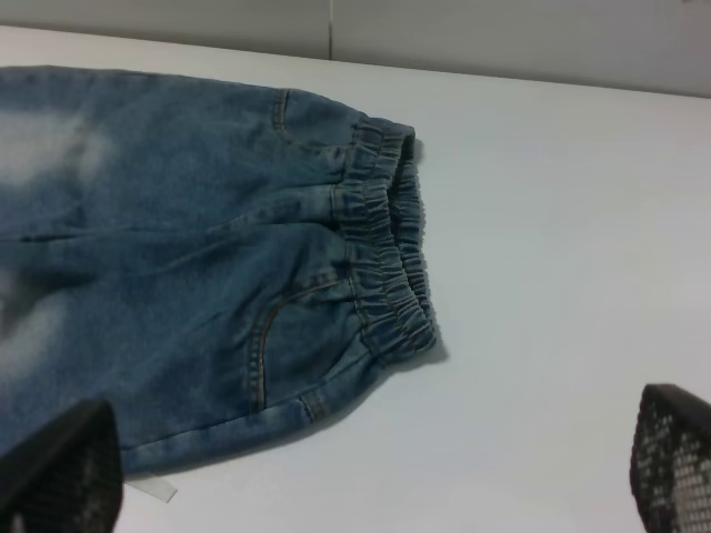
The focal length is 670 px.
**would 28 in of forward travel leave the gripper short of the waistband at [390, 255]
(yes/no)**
No.

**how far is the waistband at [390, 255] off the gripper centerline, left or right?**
3.2 cm right.

